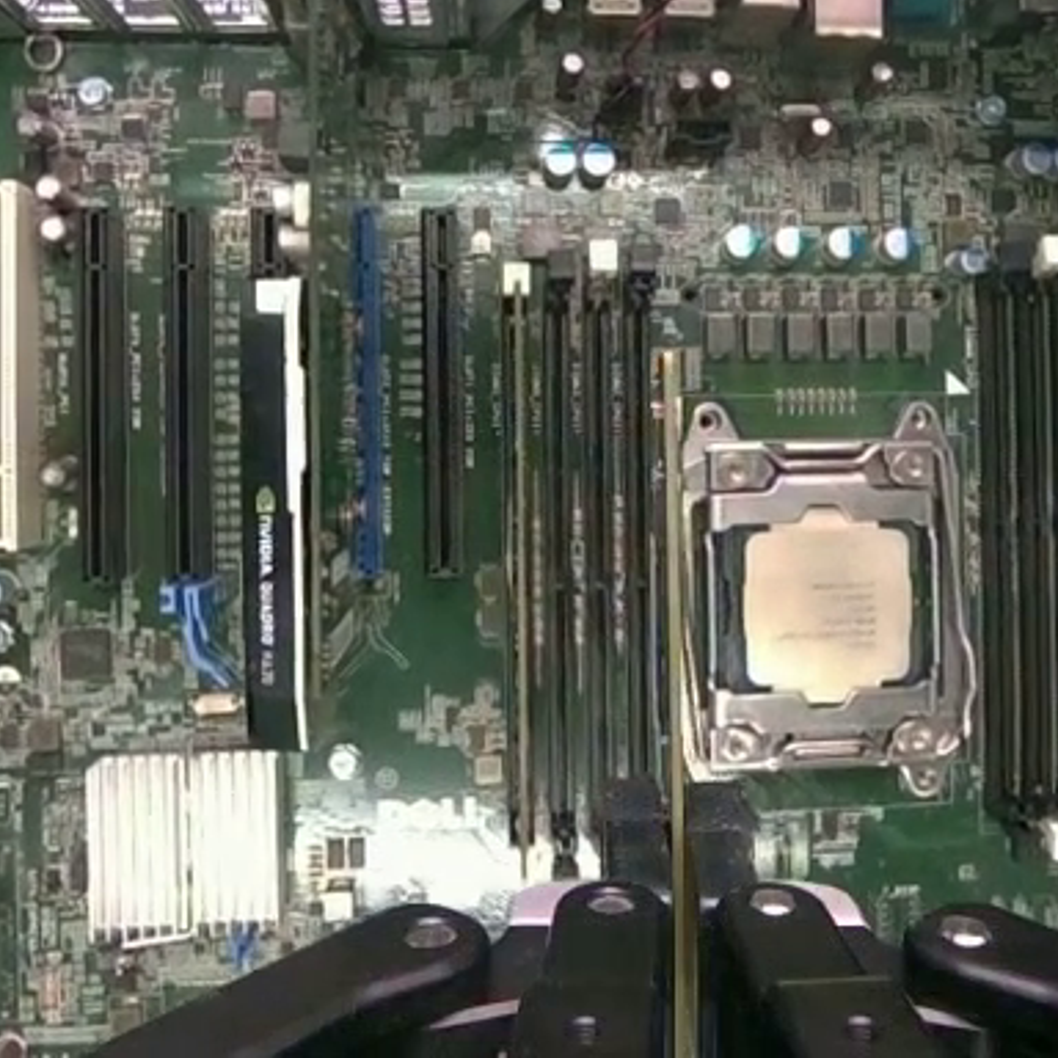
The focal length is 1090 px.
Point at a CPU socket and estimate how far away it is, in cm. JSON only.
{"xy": [830, 604], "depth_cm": 27.4}
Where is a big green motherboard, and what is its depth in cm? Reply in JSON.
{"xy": [511, 395], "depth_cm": 27.3}
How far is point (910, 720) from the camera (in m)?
0.277
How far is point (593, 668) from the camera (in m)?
0.273
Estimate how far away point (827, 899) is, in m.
0.121
